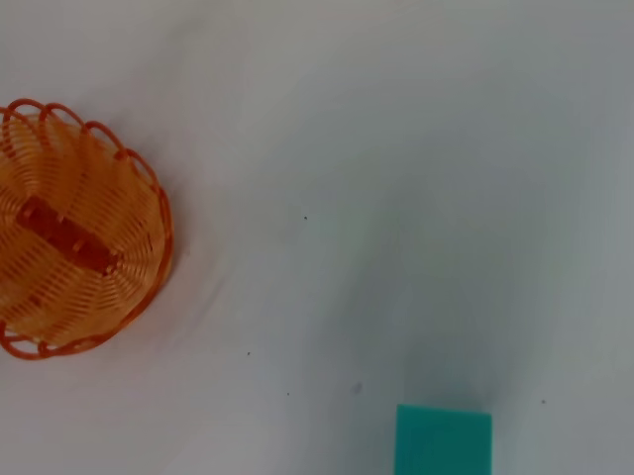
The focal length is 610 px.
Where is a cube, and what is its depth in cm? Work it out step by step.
Location: (444, 441)
Edge pixels: (394, 439), (491, 439)
Size in pixels = 491 − 394 = 97 px
True size ≈ 4.3 cm
Distance = focal length × true size ÷ size in pixels = 610 × 4.3 ÷ 97 = 27.0 cm
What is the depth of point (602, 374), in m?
0.316
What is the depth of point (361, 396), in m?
0.328
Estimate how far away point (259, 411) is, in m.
0.335
